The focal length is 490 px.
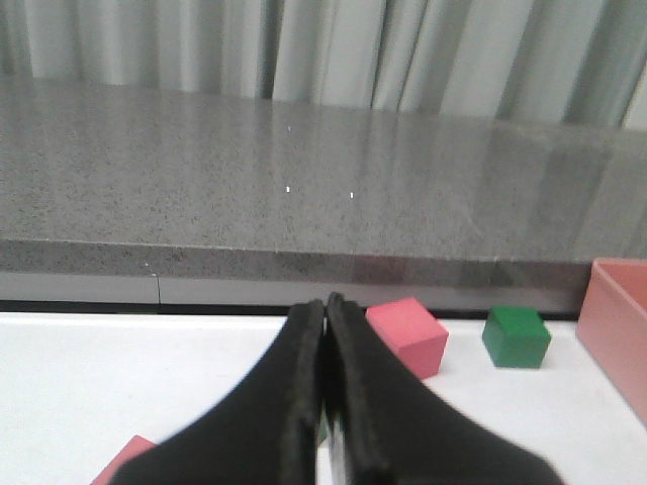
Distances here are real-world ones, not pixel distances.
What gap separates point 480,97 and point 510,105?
3.15 inches

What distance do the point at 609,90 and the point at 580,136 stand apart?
18.8 cm

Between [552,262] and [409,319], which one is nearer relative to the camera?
[409,319]

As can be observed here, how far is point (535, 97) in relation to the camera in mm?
1168

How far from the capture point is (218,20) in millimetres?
1026

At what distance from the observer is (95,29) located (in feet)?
3.271

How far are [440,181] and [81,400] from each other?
0.546m

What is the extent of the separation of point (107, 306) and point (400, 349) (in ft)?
1.091

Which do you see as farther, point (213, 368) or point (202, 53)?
point (202, 53)

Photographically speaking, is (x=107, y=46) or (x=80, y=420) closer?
(x=80, y=420)

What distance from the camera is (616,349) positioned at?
52.2 cm

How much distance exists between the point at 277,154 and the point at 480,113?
0.588 meters

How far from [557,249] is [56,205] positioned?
585mm

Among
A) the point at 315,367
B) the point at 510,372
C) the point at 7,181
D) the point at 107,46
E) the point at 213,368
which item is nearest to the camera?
the point at 315,367

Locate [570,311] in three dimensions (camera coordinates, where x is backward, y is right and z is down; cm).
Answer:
(-61.4, 30.2, 11.2)

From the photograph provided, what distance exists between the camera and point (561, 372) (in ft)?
1.782

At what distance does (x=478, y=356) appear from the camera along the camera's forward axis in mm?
556

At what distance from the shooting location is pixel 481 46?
3.574 ft

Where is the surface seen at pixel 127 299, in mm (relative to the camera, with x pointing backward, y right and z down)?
(-557, -220, 89)

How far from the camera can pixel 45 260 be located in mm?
511

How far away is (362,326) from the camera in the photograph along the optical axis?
0.346 ft

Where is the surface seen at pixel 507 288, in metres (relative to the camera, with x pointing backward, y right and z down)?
(-0.582, 0.214, 0.080)

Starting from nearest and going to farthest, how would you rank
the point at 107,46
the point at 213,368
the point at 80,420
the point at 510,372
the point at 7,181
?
the point at 80,420, the point at 213,368, the point at 510,372, the point at 7,181, the point at 107,46
